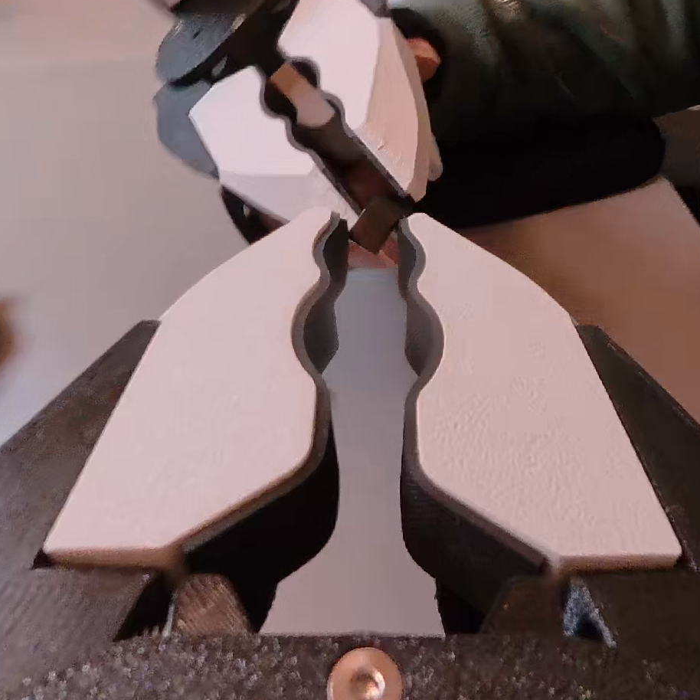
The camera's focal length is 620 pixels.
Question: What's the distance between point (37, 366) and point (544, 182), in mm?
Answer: 263

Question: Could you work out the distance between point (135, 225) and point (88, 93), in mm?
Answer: 180

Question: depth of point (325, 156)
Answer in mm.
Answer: 198

